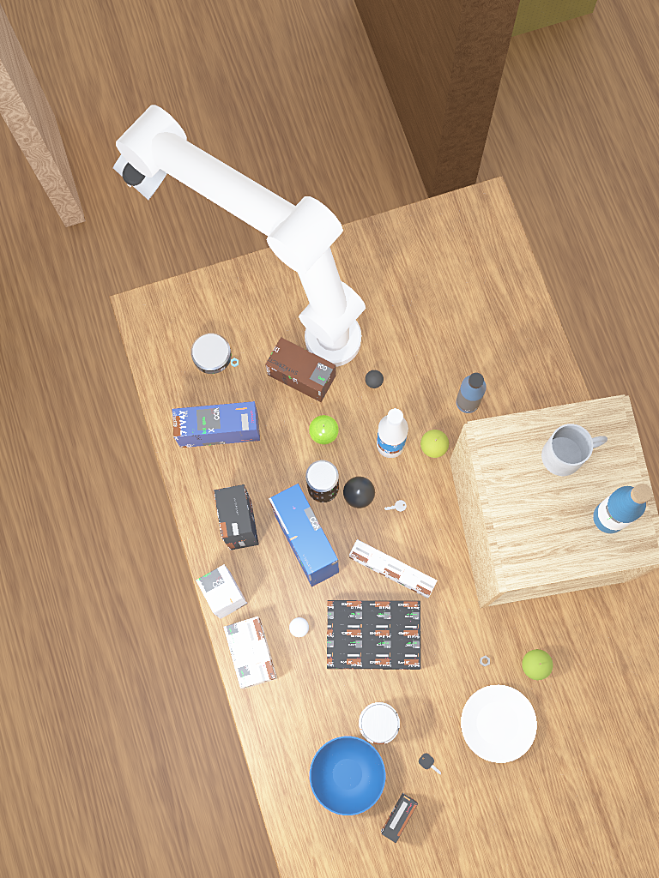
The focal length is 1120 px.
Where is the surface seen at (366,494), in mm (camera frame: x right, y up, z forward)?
(76, -113, 2287)

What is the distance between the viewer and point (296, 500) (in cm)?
214.0

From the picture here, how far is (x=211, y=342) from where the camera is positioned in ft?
7.87

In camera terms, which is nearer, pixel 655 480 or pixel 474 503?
pixel 474 503

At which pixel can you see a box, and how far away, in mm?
[215,424], 2290 mm

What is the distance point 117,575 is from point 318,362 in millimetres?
1140

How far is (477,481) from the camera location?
2.04 meters

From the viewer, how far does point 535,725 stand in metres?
2.21

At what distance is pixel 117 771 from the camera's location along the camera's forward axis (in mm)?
3027

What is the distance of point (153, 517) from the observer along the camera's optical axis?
3194 mm

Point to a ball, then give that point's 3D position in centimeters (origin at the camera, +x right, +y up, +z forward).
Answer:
[374, 379], at (9.6, 12.7, 237.0)

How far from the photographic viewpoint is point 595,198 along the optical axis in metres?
3.41

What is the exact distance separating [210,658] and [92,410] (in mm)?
803

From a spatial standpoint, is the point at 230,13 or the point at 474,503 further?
the point at 230,13

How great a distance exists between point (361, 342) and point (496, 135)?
134.5 cm

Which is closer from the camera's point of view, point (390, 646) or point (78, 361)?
point (390, 646)

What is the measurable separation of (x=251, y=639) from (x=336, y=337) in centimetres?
62.3

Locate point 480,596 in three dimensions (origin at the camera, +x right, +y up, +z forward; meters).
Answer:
(0.304, -0.318, 2.255)

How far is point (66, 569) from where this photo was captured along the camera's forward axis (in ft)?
10.37
